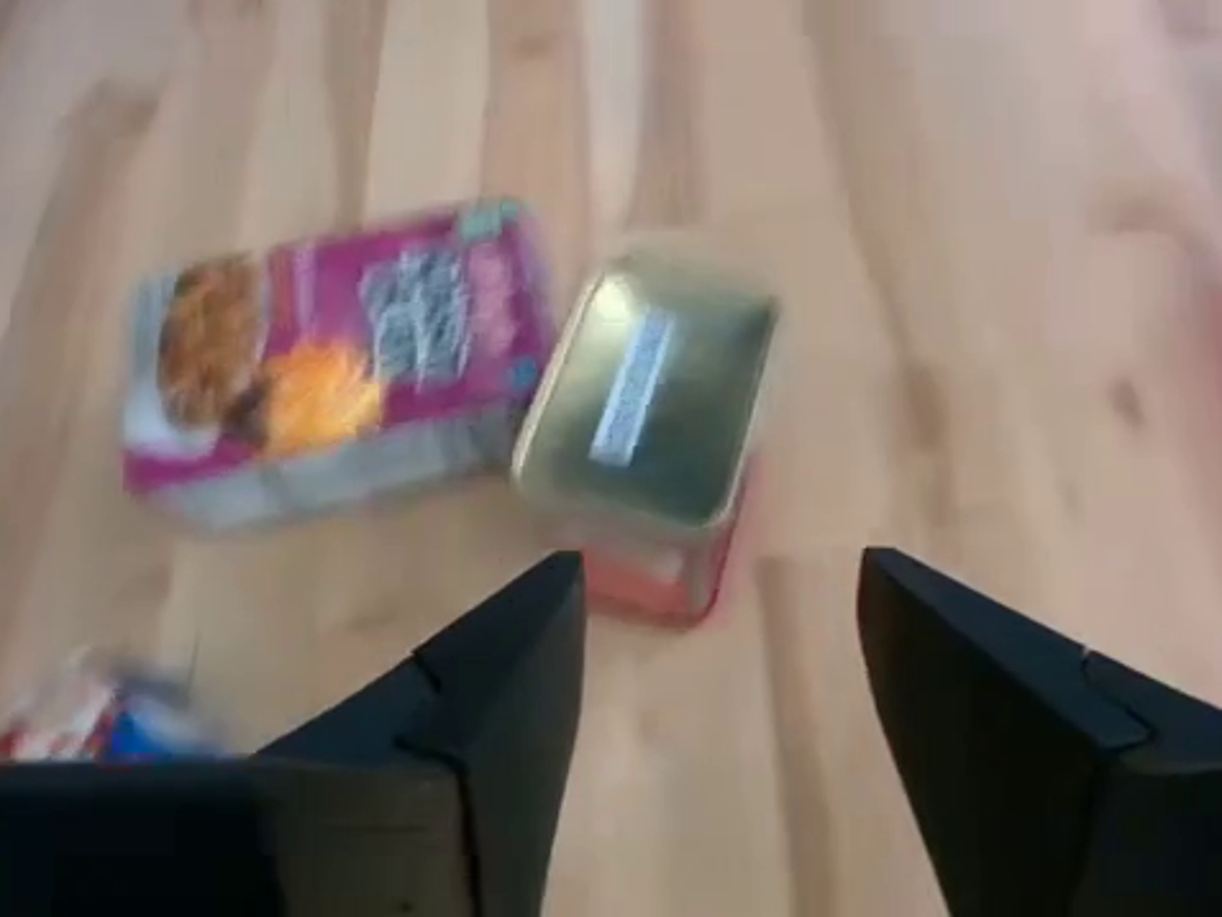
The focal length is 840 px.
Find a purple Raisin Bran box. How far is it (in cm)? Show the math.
Location: (339, 354)
Opposite edges: (123, 416), (549, 323)
Size in the image = √((549 - 123)² + (416 - 323)²) = 436 px
True size ≈ 12.1 cm
Distance from the camera = focal length · true size / size in the image = 840 · 12.1 / 436 = 23.3 cm
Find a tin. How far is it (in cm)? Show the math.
Location: (641, 426)
Opposite edges: (531, 406), (750, 460)
Size in the image = √((750 - 531)² + (460 - 406)²) = 226 px
True size ≈ 5.0 cm
Distance from the camera = focal length · true size / size in the image = 840 · 5.0 / 226 = 18.6 cm
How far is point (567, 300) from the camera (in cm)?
29.4
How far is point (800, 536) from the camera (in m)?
0.254
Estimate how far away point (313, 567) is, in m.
0.253
